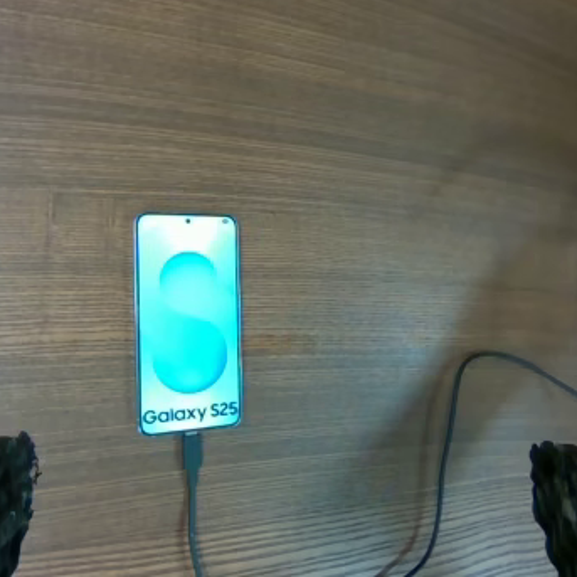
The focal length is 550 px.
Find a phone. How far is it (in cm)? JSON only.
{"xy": [187, 318], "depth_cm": 36.7}
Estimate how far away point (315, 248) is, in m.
0.42
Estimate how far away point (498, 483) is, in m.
0.48
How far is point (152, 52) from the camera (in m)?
0.37
